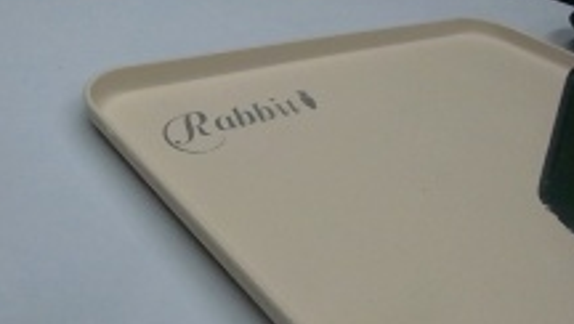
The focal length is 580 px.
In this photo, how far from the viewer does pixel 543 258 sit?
253mm

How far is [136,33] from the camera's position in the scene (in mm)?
365

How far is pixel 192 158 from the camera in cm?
25.7

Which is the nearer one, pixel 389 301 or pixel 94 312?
pixel 94 312

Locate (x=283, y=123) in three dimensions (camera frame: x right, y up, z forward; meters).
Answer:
(-0.003, 0.020, 0.301)

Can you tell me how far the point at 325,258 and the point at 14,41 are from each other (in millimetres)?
227

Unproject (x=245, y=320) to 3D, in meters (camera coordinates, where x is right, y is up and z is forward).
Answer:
(-0.014, -0.051, 0.191)

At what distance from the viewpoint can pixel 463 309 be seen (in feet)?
0.712

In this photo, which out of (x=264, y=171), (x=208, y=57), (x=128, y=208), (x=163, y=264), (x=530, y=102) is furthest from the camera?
(x=530, y=102)

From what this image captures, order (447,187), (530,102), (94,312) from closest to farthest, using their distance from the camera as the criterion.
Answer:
(94,312) < (447,187) < (530,102)

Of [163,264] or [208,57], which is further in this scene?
[208,57]

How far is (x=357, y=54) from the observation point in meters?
0.404

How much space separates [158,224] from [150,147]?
0.161 feet

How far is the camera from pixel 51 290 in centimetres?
18.1

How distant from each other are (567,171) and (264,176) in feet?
0.578

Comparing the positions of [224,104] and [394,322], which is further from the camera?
[224,104]

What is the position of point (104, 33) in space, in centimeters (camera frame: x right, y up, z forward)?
(-11.7, 8.3, 35.5)

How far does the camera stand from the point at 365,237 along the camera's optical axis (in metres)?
0.238

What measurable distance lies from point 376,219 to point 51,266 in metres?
0.131

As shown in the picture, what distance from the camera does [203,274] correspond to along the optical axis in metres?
0.203

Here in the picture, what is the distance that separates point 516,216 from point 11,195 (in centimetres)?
21.8

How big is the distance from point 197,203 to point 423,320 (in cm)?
9.2

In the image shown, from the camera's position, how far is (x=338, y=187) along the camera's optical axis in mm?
263
